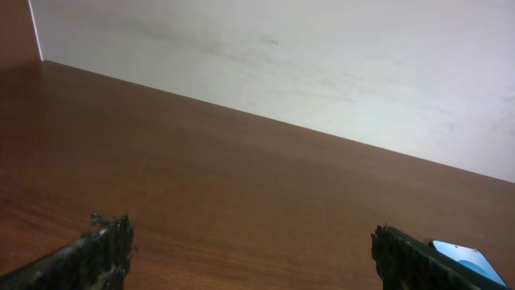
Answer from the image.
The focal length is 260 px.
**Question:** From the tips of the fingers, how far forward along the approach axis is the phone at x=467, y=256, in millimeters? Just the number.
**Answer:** 185

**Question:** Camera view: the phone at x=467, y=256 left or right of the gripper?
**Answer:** right

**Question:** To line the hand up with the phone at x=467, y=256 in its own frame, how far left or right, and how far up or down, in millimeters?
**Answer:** right by 293, down by 225

